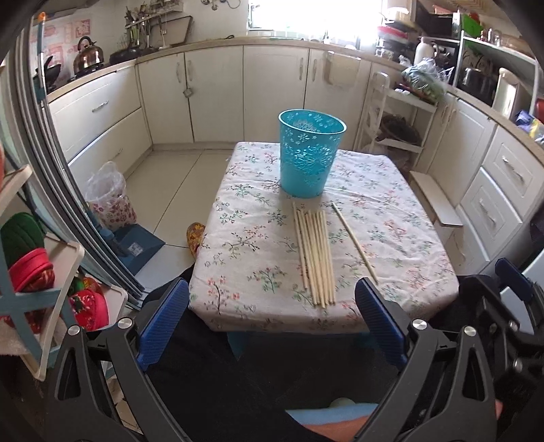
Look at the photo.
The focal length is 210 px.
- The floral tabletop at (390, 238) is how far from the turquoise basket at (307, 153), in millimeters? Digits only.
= 236
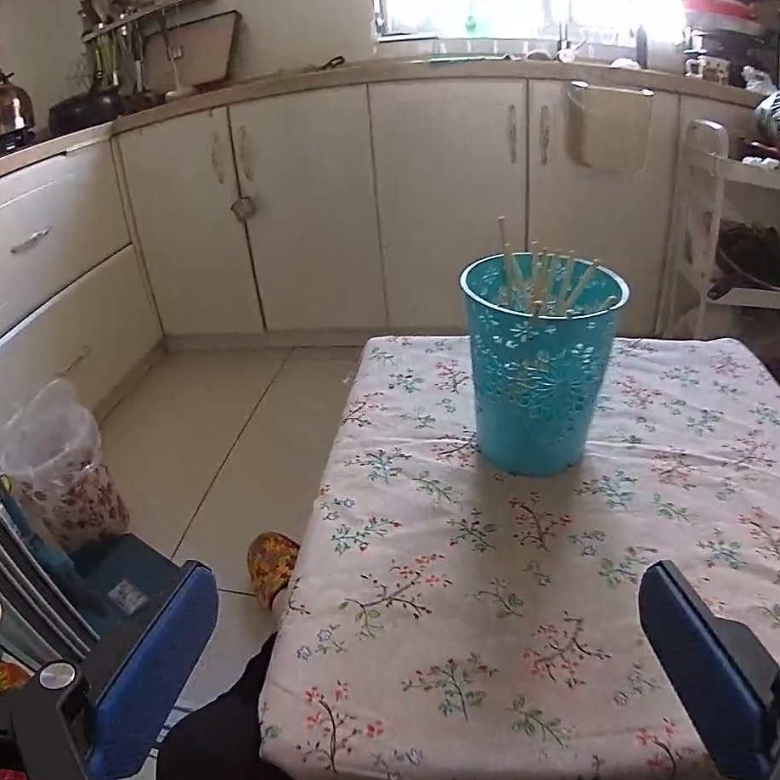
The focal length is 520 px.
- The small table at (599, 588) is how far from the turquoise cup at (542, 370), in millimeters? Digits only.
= 163
